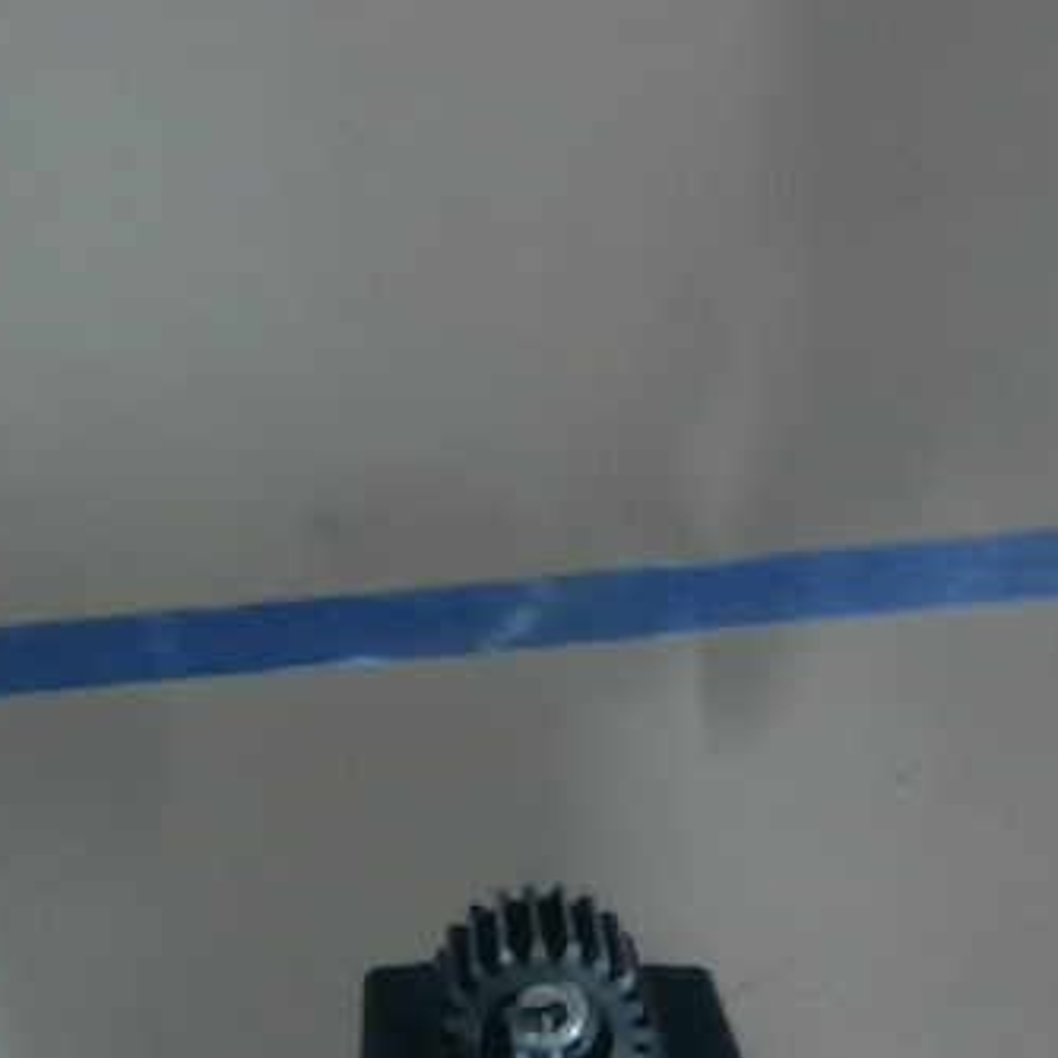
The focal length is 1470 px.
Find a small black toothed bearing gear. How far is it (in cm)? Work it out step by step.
Position in the image: (546, 1018)
Edges: (444, 1008), (636, 996)
Size in pixels = sqrt((636 - 444)^2 + (1008 - 996)^2) = 192 px
True size ≈ 2.0 cm
Depth = focal length * true size / size in pixels = 1470 * 2.0 / 192 = 15.3 cm
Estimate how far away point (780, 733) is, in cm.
20.4
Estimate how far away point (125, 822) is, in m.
0.205
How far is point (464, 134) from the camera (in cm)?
17.8
